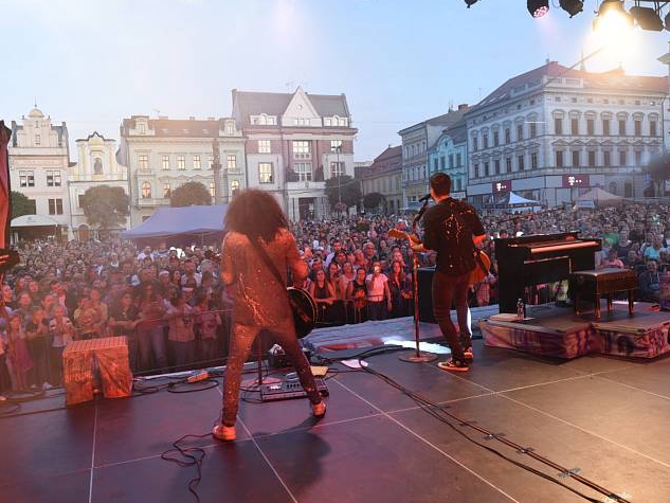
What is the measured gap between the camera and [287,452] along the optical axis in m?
3.15

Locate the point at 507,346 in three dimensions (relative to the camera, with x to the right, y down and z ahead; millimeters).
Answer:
(1718, 948, 5440)

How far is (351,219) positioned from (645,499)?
2673cm

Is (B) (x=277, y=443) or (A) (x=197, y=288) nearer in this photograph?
(B) (x=277, y=443)

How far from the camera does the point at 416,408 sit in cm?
382

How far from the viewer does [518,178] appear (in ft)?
133

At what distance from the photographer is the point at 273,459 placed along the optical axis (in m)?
3.07

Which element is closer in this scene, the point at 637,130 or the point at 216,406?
the point at 216,406

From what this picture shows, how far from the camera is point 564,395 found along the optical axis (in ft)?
13.1

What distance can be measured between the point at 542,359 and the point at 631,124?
4265 centimetres

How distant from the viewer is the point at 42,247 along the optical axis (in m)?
21.5

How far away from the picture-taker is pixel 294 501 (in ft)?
8.50

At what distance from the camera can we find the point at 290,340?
11.4 feet

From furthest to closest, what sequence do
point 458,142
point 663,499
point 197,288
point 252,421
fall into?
point 458,142, point 197,288, point 252,421, point 663,499

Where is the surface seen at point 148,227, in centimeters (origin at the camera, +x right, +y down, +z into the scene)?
(-544, -71, 1556)

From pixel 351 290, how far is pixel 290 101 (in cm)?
4052

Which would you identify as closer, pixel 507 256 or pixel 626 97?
pixel 507 256

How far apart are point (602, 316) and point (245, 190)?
397 cm

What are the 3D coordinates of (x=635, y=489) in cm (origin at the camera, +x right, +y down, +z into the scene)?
(142, 113, 261)

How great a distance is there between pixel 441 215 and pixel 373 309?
149 inches

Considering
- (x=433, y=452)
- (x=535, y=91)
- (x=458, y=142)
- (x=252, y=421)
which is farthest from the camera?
(x=458, y=142)

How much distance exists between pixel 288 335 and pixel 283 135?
4213 cm

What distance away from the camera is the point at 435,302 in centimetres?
459
